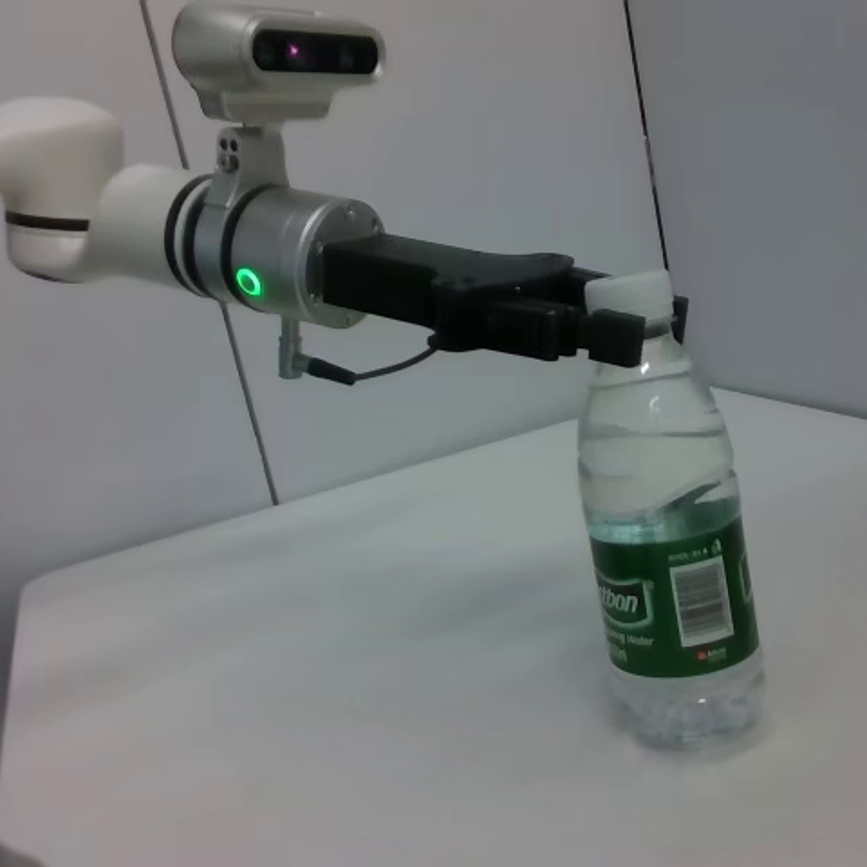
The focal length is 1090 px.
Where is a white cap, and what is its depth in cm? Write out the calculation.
Location: (642, 293)
Edges: (588, 306), (672, 293)
Apparent size = sqrt((672 - 588)^2 + (306 - 293)^2) = 85 px
True size: about 3.0 cm
Depth = focal length * true size / apparent size = 1090 * 3.0 / 85 = 38.5 cm
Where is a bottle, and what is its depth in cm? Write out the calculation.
Location: (658, 479)
Edges: (627, 279), (698, 747)
Apparent size = sqrt((698 - 627)^2 + (747 - 279)^2) = 473 px
True size: about 17.9 cm
Depth = focal length * true size / apparent size = 1090 * 17.9 / 473 = 41.2 cm
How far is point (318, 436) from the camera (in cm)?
90.8
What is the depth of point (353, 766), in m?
0.469
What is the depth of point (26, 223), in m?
0.504
